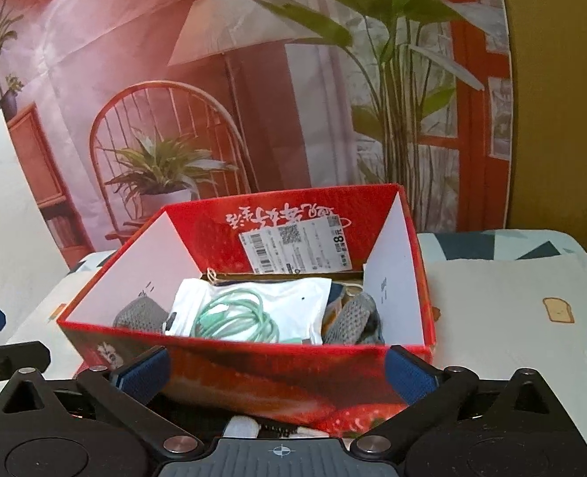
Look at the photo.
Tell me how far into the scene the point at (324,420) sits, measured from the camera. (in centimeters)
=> 21.1 centimetres.
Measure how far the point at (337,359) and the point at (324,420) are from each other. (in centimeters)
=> 7.6 centimetres.
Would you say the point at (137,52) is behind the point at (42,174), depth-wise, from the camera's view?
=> No.
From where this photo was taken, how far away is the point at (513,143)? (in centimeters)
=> 47.3 centimetres.
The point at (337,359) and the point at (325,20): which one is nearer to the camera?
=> The point at (337,359).
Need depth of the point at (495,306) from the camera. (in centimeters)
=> 32.5 centimetres.
